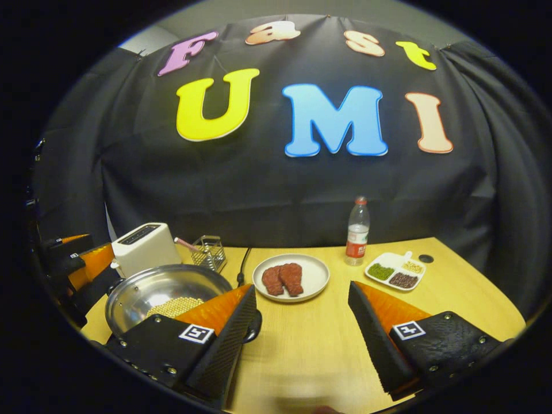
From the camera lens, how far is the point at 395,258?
17.82 inches

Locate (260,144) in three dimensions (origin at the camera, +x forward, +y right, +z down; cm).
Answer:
(58.1, -5.7, -23.4)

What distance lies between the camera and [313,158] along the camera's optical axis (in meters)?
0.568

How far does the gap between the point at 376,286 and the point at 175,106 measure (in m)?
0.949

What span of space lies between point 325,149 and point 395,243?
18.19 inches

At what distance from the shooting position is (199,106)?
0.541 m

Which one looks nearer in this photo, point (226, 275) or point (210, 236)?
point (226, 275)

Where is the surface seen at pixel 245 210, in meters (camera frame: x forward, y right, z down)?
(0.645, -0.109, 0.015)

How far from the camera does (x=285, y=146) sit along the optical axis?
0.571 metres

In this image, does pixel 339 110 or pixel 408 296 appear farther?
pixel 339 110

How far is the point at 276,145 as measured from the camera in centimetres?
57.5

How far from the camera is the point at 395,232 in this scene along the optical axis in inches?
22.44

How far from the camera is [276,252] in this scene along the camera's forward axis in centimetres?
63.1

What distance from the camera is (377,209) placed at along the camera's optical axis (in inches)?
22.27

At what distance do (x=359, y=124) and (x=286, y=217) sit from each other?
0.441 meters

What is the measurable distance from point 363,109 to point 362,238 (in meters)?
0.481
